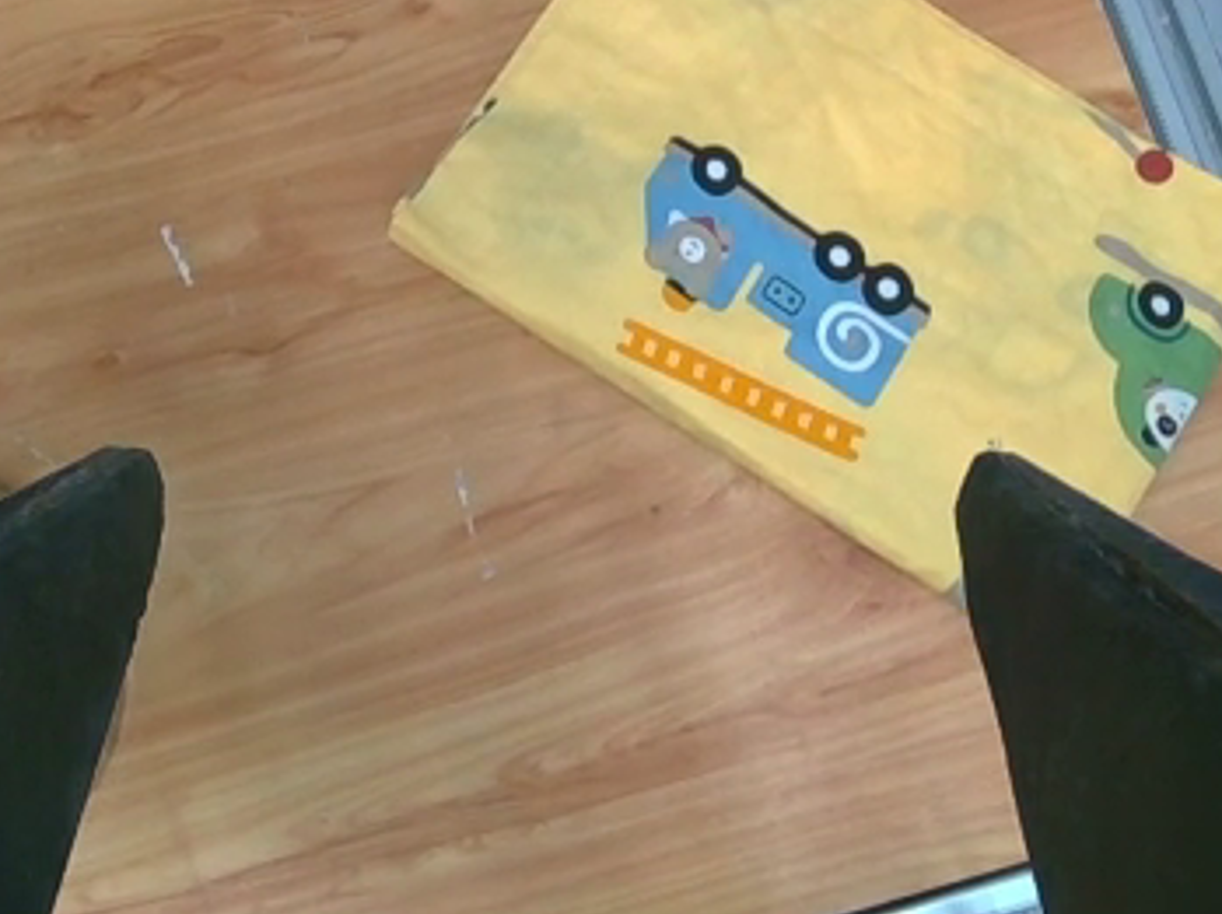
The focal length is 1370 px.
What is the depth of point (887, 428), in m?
0.488
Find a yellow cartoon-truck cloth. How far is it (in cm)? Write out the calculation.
Pixel: (751, 183)
Endpoints: (529, 38), (1174, 441)
Apparent span = sqrt((1174 - 529)^2 + (441 - 38)^2) = 761 px
True span: about 28.3 cm
Distance = focal length * true span / apparent span = 1370 * 28.3 / 761 = 50.9 cm
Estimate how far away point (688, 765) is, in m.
0.479
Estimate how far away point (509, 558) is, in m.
0.496
